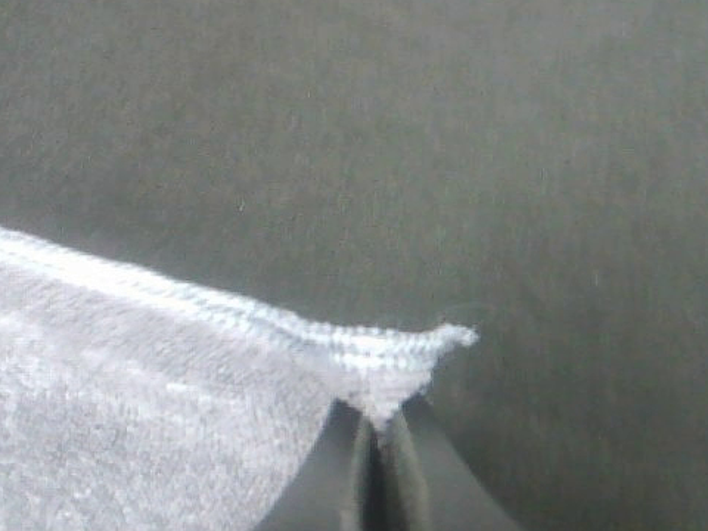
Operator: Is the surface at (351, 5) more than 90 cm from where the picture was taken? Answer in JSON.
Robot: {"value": false}
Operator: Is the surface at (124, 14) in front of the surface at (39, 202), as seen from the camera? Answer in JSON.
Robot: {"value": false}
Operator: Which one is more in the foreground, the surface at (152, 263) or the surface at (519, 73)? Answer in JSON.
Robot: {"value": "surface at (152, 263)"}
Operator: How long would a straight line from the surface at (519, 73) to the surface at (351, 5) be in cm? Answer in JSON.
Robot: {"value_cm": 9.3}
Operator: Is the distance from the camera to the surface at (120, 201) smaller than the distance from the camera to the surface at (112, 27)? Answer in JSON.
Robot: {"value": true}
